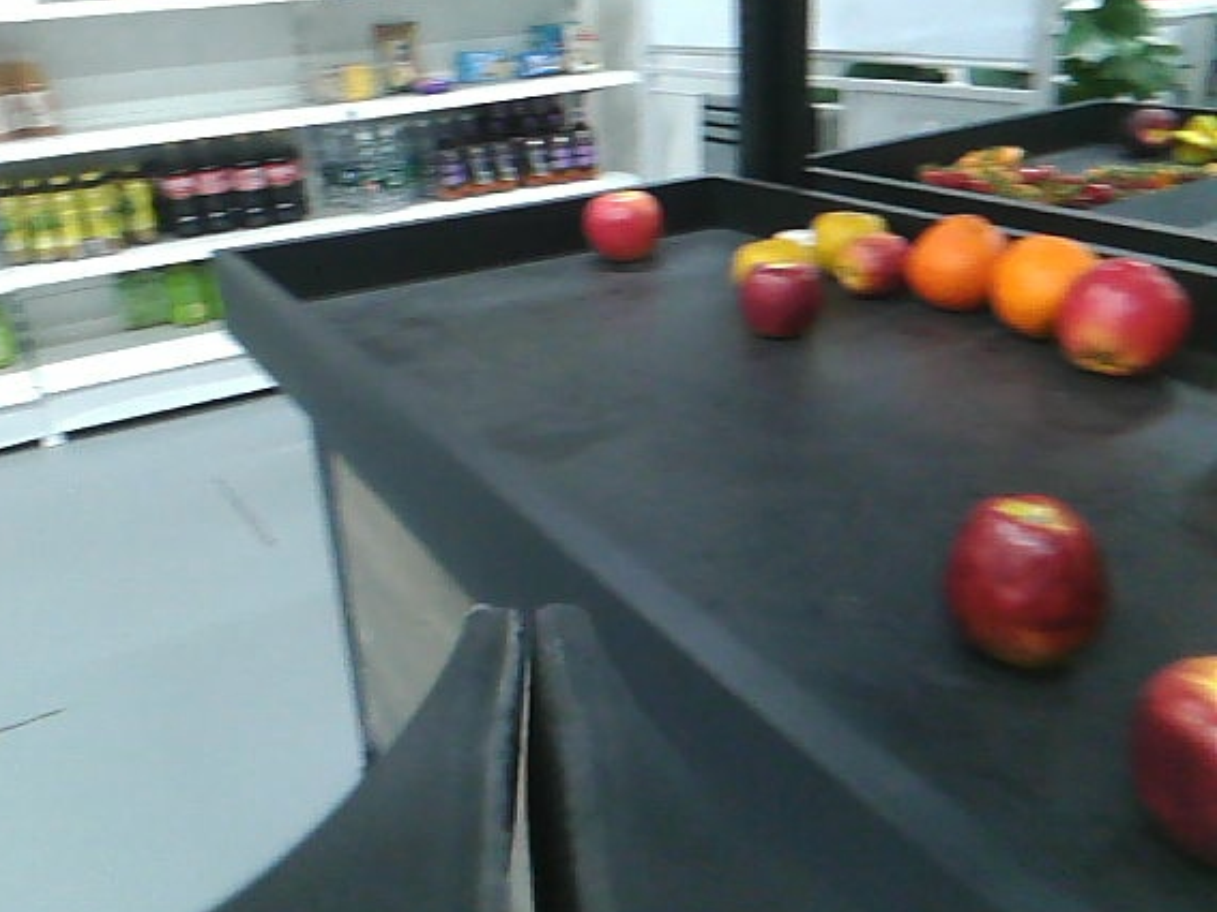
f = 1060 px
Measure how far the big apple located at [623, 219] and the dark apple located at [1024, 574] are from each other. Round it.

87 centimetres.

Give your best guess for how wide the big apple located at [623, 219] is. Round it.

10 centimetres.

Guess how far the dark apple located at [1024, 574] is from the lens. Round it.

53 centimetres.

How far is the big apple located at [623, 219] from where the picture was taken? Round it.

133 centimetres.

